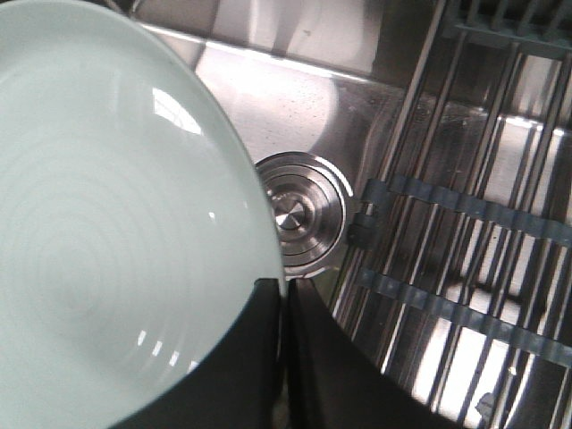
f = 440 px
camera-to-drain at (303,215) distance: 0.472 m.
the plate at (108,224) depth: 0.146 m.
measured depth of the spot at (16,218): 0.157 m.
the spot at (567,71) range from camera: 0.327 m.
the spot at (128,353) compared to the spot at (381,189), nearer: The spot at (128,353).
